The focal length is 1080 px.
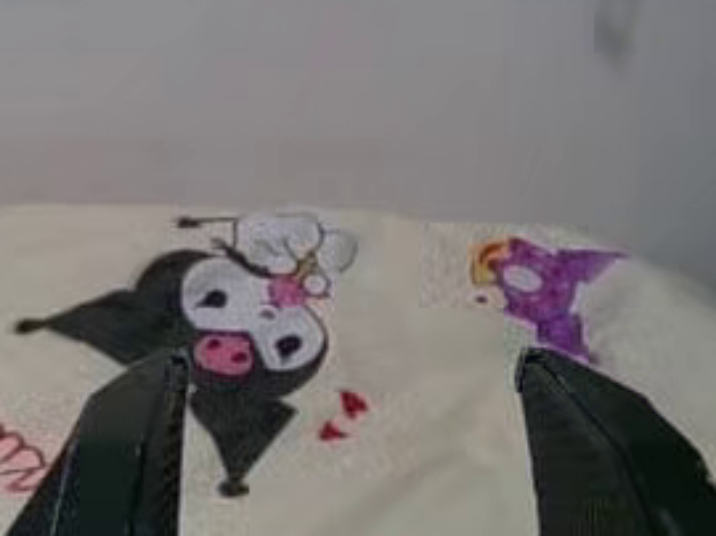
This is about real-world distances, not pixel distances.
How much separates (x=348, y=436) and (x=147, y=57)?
366 mm

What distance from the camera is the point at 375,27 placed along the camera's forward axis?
0.878 meters

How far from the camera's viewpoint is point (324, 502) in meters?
0.637

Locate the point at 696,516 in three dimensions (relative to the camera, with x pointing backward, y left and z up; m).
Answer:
(-0.085, -0.025, -0.019)

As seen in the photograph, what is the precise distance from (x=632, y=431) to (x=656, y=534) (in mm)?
13

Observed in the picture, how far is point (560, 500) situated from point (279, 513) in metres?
0.534

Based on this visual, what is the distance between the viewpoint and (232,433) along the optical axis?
26.53 inches

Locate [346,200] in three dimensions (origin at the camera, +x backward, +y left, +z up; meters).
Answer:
(-0.937, 0.011, 0.059)

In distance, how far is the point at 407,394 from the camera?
28.90 inches

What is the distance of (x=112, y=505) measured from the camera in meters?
0.081

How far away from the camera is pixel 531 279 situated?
0.832 m

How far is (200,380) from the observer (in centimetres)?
70.8

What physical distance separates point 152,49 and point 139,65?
1.7 centimetres

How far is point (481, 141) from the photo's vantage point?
3.052 ft

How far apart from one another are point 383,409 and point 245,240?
0.596 feet

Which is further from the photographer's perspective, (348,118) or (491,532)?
(348,118)

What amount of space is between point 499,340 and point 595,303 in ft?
0.283

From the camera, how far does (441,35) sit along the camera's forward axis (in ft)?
2.916

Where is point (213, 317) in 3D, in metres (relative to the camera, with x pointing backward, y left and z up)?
(-0.755, 0.102, -0.034)
